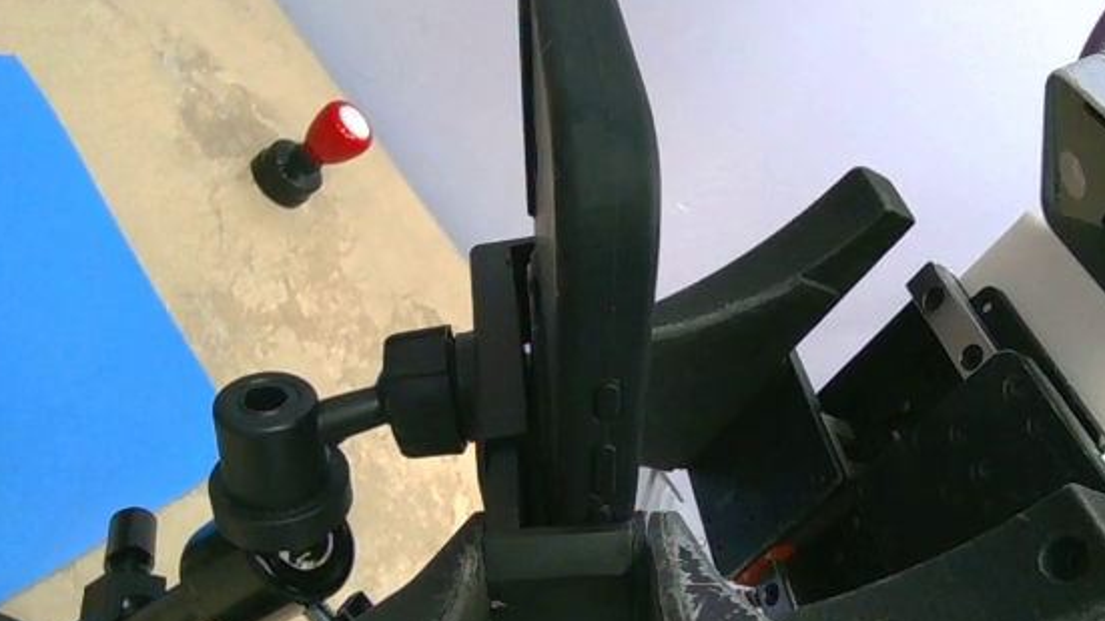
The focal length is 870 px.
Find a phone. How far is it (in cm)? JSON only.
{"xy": [592, 197], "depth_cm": 10.4}
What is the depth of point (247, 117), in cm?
57.6
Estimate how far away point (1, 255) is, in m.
0.379
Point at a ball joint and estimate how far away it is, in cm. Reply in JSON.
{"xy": [277, 449], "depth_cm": 16.2}
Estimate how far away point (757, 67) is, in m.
0.668
